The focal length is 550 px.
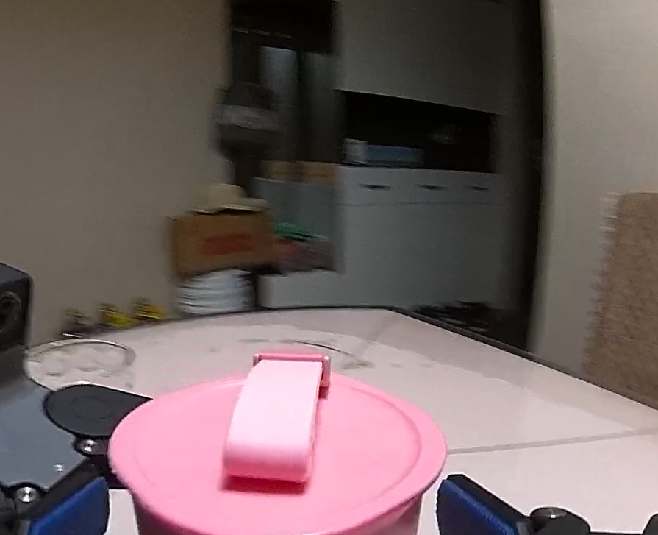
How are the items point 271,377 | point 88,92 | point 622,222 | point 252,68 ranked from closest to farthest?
point 271,377 < point 622,222 < point 88,92 < point 252,68

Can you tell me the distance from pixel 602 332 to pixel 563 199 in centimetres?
40.2

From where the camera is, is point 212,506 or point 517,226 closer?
point 212,506

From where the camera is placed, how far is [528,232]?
3054 millimetres

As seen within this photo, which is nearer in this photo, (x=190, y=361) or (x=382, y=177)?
(x=190, y=361)

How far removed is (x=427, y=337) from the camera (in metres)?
0.67

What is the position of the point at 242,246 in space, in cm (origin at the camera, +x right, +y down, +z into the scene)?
(-35.5, -8.8, 224.9)

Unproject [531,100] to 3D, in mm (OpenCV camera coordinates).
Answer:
(1174, -987, 2924)

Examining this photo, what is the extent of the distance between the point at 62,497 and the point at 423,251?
2729 millimetres

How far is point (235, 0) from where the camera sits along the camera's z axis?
2250mm

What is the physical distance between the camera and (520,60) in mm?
2914

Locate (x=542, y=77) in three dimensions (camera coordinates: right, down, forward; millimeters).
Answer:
(1223, -1111, 2848)

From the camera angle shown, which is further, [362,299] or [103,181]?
[362,299]

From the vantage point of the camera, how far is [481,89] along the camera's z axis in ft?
9.39

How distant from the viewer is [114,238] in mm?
2225

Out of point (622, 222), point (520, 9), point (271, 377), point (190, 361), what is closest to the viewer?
point (271, 377)

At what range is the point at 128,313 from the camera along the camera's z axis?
89.75 inches

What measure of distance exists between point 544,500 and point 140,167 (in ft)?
7.28

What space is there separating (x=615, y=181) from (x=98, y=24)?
201.0 cm

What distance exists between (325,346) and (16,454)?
47.0cm

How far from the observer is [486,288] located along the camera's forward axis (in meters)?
3.11

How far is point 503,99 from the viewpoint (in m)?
2.97

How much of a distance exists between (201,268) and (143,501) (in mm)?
2126
